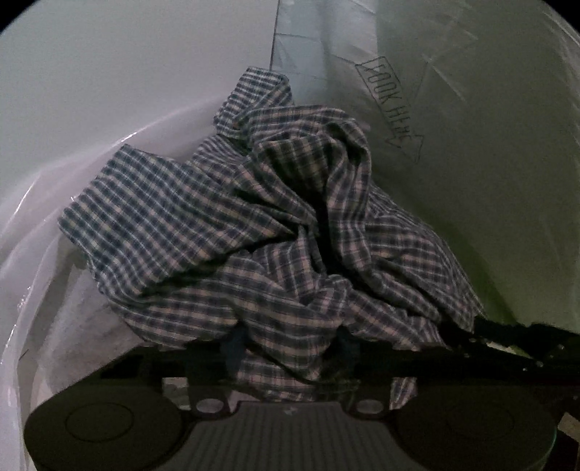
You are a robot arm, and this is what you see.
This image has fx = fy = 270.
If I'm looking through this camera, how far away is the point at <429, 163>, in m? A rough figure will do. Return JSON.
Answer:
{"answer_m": 0.26}
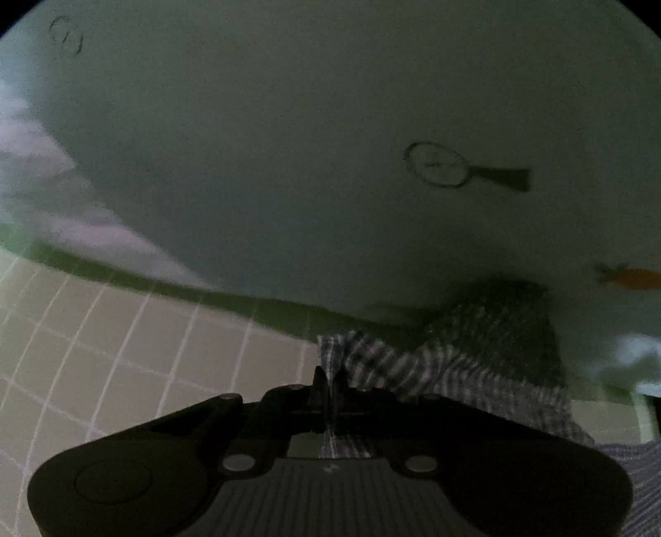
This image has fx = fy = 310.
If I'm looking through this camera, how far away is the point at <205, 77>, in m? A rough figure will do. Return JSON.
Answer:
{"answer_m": 0.08}
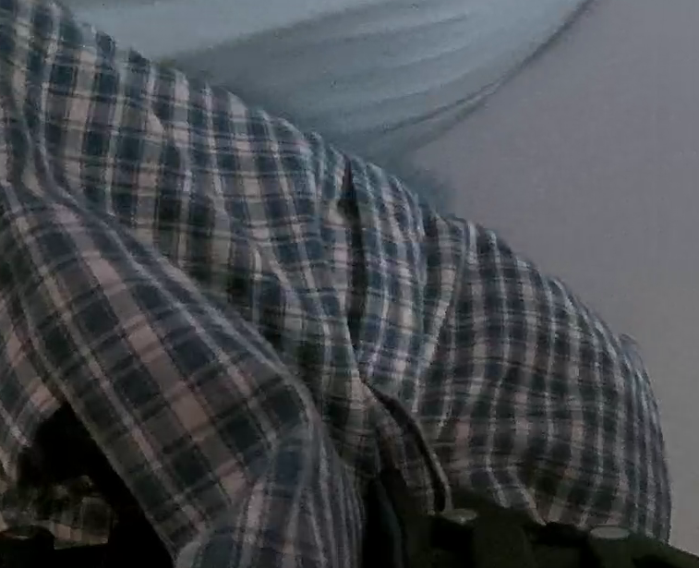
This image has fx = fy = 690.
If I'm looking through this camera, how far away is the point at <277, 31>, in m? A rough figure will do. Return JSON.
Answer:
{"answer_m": 0.39}
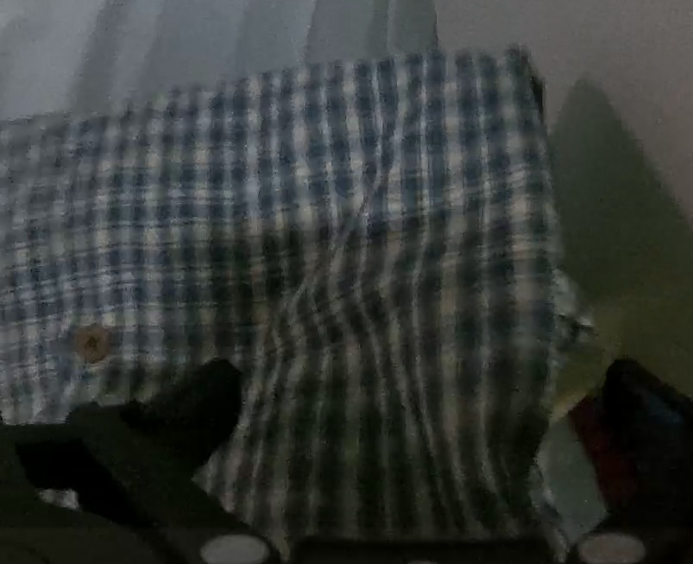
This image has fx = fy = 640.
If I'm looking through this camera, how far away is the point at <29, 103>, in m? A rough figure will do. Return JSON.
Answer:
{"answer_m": 0.27}
